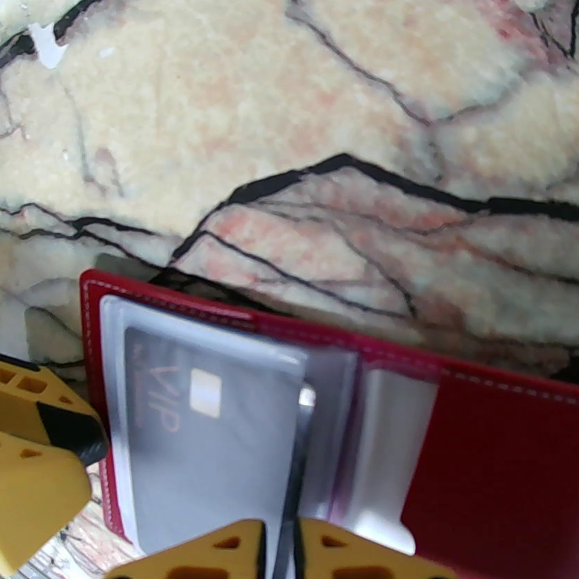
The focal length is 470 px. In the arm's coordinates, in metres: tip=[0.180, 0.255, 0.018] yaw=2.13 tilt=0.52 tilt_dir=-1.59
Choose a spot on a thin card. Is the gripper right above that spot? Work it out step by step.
Thin card: at (292, 480)
Spot straight below the gripper: (309, 480)
Error right in the image ≈ -0.004 m
Error up in the image ≈ -0.001 m
Image right, in the arm's axes = (cos(yaw), sin(yaw)) = (cos(2.13), sin(2.13)) = (-0.531, 0.848)
Image up, in the arm's axes = (-sin(yaw), cos(yaw)) = (-0.848, -0.531)
Move = error right × image right + error up × image up = -0.004 × (-0.531, 0.848) + (-0.001) × (-0.848, -0.531) = (0.003, -0.003) m
Goal = tip + move = (0.180, 0.255) + (0.003, -0.003) = (0.183, 0.252) m
Distance to move = √(0.003² + (-0.003)²) = 0.004 m
Lined up (within 0.02 m)? 0.004 < 0.02, so yes
